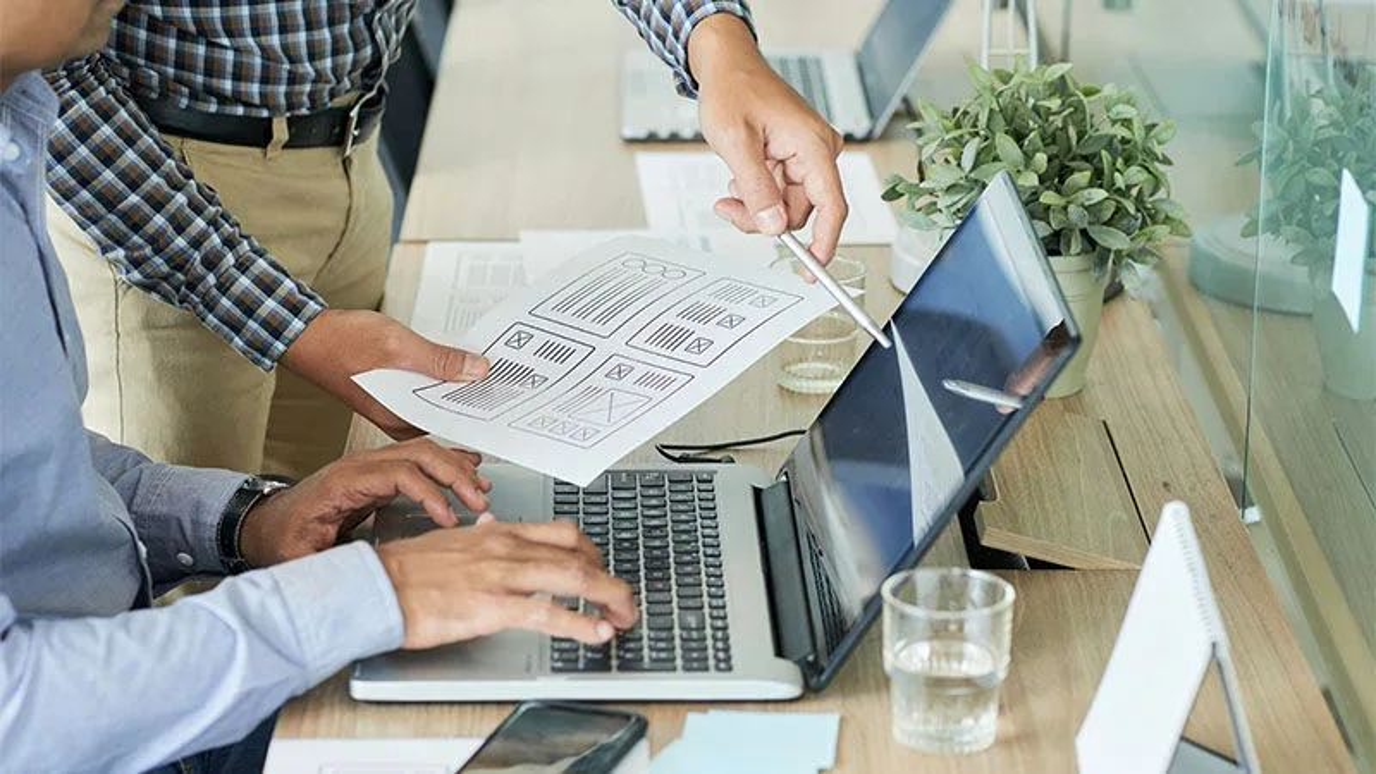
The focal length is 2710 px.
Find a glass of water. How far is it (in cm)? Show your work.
Position in the image: (946, 657)
Endpoints: (945, 754), (948, 570)
Span in pixels = sqrt((948 - 945)**2 + (754 - 570)**2) = 184 px
Actual span ~ 10.3 cm
Distance = focal length * actual span / span in pixels = 2710 * 10.3 / 184 = 151.7 cm
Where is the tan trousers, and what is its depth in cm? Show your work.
Position in the image: (190, 360)
Endpoints: (135, 446), (375, 136)
Span in pixels = sqrt((375 - 135)**2 + (446 - 136)**2) = 392 px
Actual span ~ 31.4 cm
Distance = focal length * actual span / span in pixels = 2710 * 31.4 / 392 = 217.1 cm
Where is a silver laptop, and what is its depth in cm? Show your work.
Position in the image: (783, 525)
Endpoints: (355, 695), (1067, 313)
Span in pixels = sqrt((1067 - 355)**2 + (695 - 313)**2) = 808 px
Actual span ~ 48.3 cm
Distance = focal length * actual span / span in pixels = 2710 * 48.3 / 808 = 162.0 cm
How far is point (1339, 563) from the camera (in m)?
1.726
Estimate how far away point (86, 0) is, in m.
1.526
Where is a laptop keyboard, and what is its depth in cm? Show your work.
Position in the image: (654, 570)
Endpoints: (640, 472), (666, 671)
Span in pixels = sqrt((666 - 640)**2 + (671 - 472)**2) = 201 px
Actual span ~ 12.4 cm
Distance = focal length * actual span / span in pixels = 2710 * 12.4 / 201 = 167.2 cm
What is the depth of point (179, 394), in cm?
211.4
